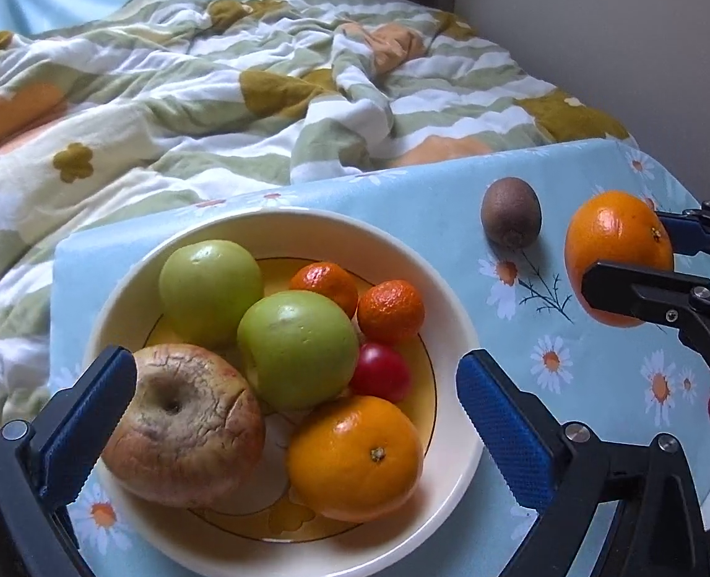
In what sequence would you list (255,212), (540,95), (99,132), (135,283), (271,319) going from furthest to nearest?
(540,95) > (99,132) > (255,212) > (135,283) > (271,319)

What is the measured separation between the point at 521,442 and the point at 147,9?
115.1cm

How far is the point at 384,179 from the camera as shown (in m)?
0.298

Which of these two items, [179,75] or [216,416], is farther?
[179,75]

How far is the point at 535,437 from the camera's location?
7.6 centimetres

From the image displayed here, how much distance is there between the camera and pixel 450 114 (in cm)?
67.7

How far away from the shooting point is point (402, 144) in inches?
23.86

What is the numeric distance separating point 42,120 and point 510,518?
821 mm

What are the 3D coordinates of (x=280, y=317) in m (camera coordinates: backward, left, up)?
(-0.156, 0.030, -0.012)

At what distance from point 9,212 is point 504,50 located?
1.176 m

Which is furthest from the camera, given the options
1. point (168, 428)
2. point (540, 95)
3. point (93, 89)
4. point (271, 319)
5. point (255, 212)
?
point (540, 95)

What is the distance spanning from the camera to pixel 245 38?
0.742 meters

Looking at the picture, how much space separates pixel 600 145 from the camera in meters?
0.406

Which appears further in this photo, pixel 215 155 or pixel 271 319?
pixel 215 155

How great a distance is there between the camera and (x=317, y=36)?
0.727 metres

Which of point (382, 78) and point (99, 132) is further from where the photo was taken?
point (382, 78)

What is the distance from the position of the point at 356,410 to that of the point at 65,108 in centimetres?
73.4

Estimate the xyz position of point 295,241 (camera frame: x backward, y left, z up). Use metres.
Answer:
(-0.225, 0.035, 0.028)

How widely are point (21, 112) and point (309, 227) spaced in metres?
0.634

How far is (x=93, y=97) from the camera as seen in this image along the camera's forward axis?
524mm

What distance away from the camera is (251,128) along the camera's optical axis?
1.866ft

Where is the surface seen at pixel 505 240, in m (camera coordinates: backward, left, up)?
(-0.264, -0.112, 0.032)

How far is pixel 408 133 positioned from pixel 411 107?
0.348 feet
